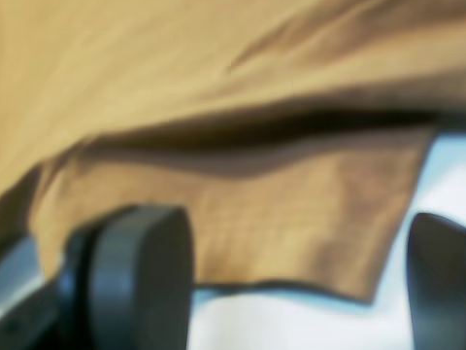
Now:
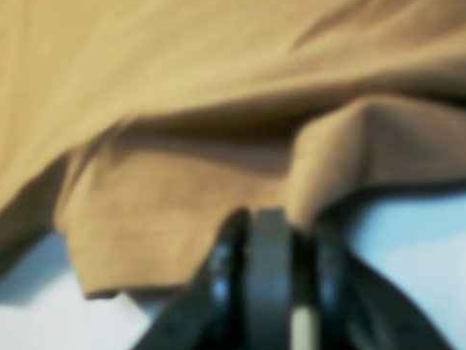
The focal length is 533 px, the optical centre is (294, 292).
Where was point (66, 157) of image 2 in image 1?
[37, 171]
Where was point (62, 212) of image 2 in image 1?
[34, 218]
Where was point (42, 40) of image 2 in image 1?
[14, 66]
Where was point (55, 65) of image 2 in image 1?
[27, 88]
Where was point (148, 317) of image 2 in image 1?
hidden
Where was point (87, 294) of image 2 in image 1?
hidden
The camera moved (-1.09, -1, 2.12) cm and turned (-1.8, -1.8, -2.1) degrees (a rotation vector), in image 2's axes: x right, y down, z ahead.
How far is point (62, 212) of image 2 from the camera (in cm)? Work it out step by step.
In image 1: (34, 218)
Lens distortion: small
Without the rotation = (34, 218) rotated by (1.8, 1.8, 2.1) degrees = (56, 193)
Disparity in y = 193 - 212 = -19 px
Pixels from centre = 193 - 292 = -99 px
Depth = (focal length * move down - pixels from centre * move ahead) / disparity = (533 * (-1) - (-99) * 2.12) / (-19) = (-533 - (-209.88)) / (-19) = -323.12 / (-19) = 17.0 cm
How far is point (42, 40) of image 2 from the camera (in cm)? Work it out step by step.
In image 1: (14, 66)
Lens distortion: small
Without the rotation = (14, 66) rotated by (1.8, 1.8, 2.1) degrees = (40, 40)
Disparity in x = 40 - 42 = -2 px, too small to triangulate
Estimated depth: about 22.0 cm
